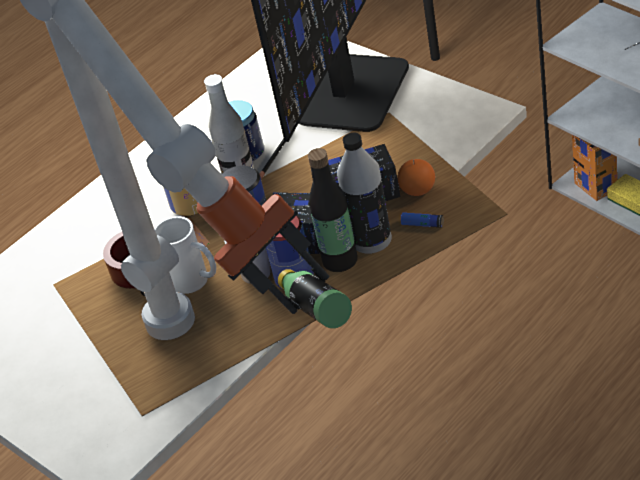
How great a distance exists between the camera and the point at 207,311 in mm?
2257

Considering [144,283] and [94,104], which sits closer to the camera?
[94,104]

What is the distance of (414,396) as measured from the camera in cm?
314.1

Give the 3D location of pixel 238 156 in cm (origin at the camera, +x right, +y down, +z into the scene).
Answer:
(-14.3, -14.7, 240.9)

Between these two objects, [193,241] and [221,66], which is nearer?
[193,241]

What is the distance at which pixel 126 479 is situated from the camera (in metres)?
2.033

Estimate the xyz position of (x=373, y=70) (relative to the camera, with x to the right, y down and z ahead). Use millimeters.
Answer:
(103, -327, 2647)

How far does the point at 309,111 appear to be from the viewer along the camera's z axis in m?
2.586

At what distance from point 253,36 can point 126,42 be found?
42.2 cm

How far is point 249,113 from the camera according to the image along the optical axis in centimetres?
246.9

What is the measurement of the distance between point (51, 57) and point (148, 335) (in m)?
2.366

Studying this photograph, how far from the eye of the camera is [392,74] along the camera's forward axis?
2.627 meters

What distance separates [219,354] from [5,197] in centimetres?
191.5

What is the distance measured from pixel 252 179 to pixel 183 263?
18.8cm

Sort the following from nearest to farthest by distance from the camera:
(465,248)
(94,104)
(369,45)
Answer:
(94,104)
(465,248)
(369,45)

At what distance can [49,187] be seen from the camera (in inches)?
154.44

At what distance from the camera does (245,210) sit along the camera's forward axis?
181.8cm
